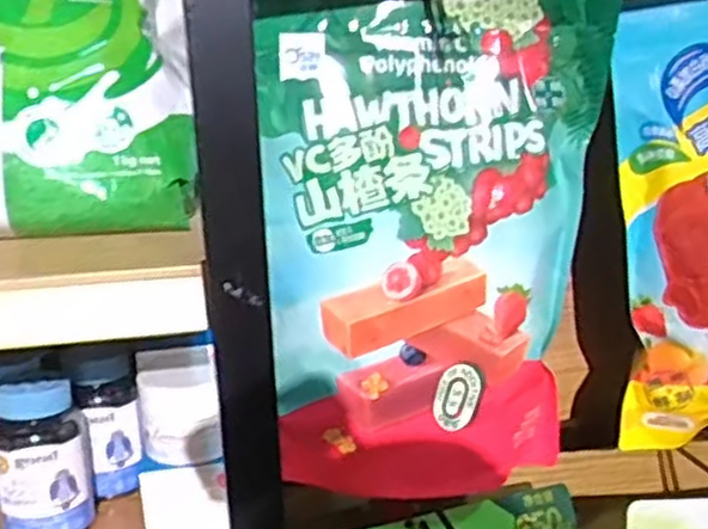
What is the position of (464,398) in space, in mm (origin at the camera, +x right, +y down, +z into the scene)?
(83, 100, 616)

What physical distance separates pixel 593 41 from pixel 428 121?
13.0 cm

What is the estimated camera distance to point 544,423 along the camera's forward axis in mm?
658

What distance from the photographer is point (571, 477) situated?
882 mm

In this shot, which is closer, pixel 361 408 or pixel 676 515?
pixel 361 408

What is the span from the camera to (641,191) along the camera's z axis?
2.133 feet

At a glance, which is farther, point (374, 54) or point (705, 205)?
point (705, 205)

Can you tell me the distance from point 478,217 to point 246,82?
0.870 ft

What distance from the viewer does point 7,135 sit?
45.8 cm

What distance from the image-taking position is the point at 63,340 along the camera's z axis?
41.7 centimetres

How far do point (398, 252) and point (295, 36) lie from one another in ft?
0.554

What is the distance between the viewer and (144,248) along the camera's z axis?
459 millimetres

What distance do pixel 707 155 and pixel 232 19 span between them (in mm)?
418

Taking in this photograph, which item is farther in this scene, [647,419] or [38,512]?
[647,419]

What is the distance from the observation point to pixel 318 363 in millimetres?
624

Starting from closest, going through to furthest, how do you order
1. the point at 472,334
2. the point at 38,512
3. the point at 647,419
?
the point at 38,512
the point at 472,334
the point at 647,419

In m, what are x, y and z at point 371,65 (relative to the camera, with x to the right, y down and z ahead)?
(0.012, -0.141, 0.597)

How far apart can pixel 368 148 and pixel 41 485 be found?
323 millimetres

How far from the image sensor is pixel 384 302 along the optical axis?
60.8 centimetres

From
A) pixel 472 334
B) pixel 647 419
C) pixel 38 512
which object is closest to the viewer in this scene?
pixel 38 512

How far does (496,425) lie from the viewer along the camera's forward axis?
63.2 centimetres

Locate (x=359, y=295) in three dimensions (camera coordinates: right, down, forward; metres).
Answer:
(0.004, 0.023, 0.610)

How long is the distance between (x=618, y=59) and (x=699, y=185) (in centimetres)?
11.9
